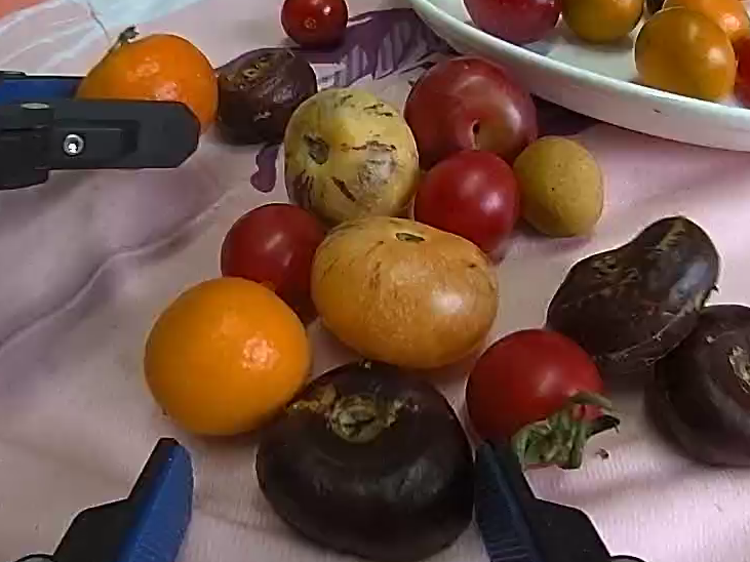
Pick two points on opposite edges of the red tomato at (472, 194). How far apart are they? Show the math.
Physical size ≈ 2.7 cm
Edge pixels: (426, 173), (517, 216)
Size in pixels = sqrt((517 - 426)^2 + (216 - 173)^2) = 101 px
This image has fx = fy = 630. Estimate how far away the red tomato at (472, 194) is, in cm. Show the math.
Depth = focal length * physical size / size in pixels = 630 * 2.7 / 101 = 16.8 cm
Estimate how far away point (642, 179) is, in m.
0.191
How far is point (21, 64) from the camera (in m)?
0.297
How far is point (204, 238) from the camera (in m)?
0.196
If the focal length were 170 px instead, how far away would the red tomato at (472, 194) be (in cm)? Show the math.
Depth = focal length * physical size / size in pixels = 170 * 2.7 / 101 = 4.5 cm
